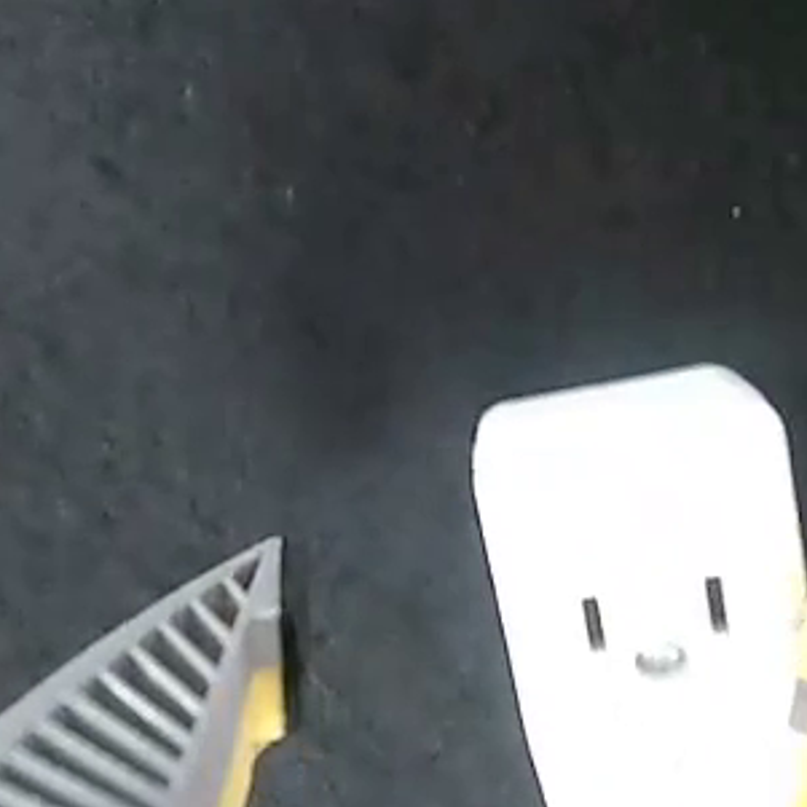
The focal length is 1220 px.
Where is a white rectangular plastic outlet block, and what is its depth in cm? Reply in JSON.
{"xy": [636, 500], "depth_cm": 11.3}
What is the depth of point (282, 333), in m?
0.14
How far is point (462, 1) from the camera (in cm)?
13.2
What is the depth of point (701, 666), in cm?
11.6
